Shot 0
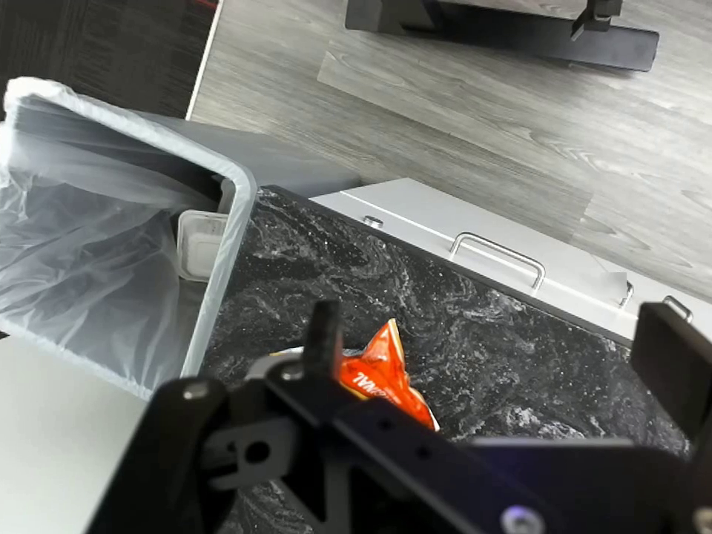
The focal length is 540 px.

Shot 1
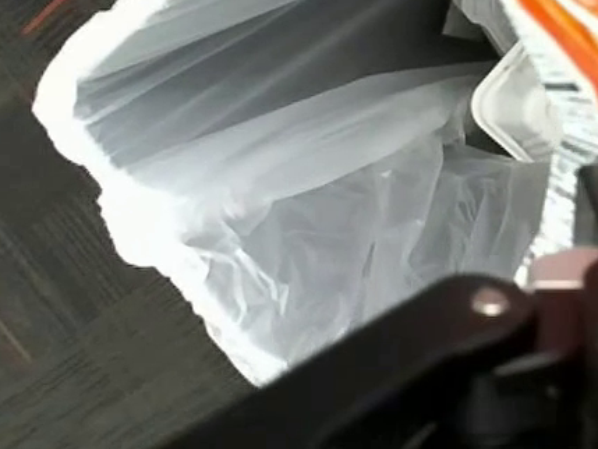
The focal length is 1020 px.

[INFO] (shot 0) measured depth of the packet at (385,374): 48.4 cm
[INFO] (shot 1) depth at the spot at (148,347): 166.9 cm
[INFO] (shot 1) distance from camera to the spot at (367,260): 72.3 cm
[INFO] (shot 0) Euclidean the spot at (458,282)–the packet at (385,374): 10.8 cm
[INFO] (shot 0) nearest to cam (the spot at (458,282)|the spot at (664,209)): The spot at (458,282)
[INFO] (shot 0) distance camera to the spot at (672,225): 121.3 cm
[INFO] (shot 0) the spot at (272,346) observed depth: 55.9 cm
